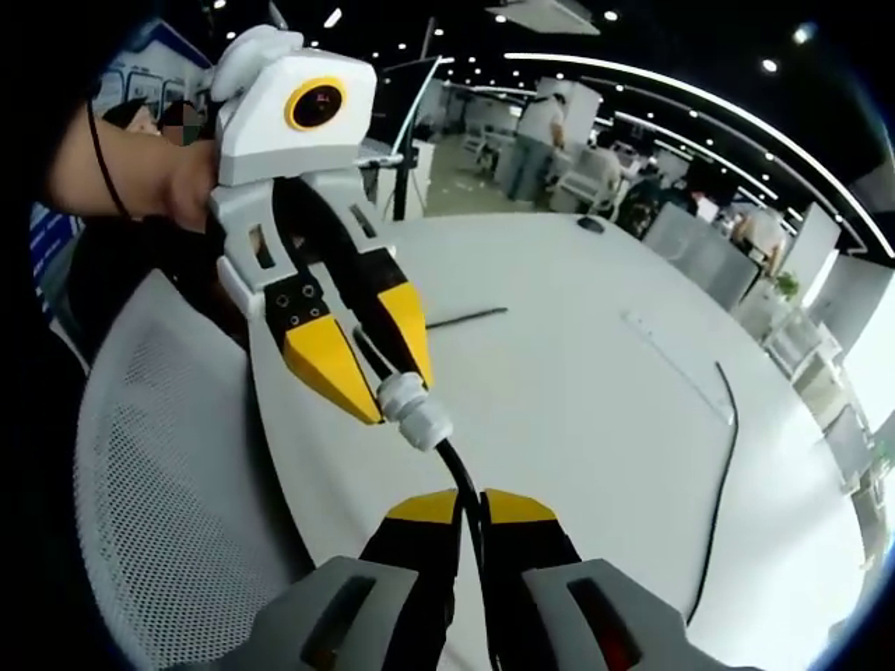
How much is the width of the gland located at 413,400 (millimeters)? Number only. 17
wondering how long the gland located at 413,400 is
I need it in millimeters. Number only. 33
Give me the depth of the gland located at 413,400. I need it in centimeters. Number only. 11.4
